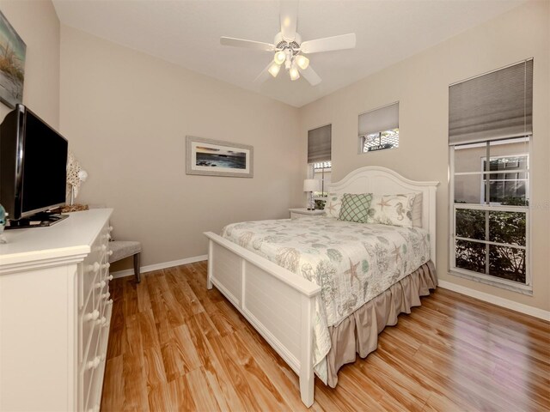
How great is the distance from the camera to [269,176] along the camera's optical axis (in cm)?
423

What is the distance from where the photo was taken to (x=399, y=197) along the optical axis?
259 centimetres

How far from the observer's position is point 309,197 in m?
4.53

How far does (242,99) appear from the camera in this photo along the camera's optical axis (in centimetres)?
379

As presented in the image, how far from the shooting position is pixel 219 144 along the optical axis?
3541 millimetres

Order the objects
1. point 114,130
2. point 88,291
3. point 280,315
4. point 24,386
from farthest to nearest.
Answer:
1. point 114,130
2. point 280,315
3. point 88,291
4. point 24,386

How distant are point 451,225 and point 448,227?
0.06 m

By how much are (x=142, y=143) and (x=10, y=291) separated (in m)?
2.70

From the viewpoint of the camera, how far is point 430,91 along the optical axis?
2705 millimetres

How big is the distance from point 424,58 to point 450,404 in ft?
11.2

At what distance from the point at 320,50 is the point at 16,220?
2457mm

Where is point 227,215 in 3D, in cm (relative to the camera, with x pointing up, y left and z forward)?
(-15, 80, 370)

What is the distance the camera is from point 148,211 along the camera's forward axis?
3002 mm

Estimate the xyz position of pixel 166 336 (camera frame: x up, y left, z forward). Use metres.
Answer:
(-1.02, 0.85, 1.72)

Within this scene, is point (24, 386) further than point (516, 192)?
No

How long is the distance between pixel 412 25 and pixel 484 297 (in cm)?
298

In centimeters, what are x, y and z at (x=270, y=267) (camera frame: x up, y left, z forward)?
(-41, 3, 146)

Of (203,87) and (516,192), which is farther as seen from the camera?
(203,87)

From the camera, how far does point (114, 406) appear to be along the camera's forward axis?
116 cm

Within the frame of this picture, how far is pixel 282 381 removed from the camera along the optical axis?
4.37ft

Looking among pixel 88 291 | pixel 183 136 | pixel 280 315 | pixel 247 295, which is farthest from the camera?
pixel 183 136

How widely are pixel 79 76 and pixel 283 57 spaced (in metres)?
2.37

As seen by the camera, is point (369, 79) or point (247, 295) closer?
point (247, 295)
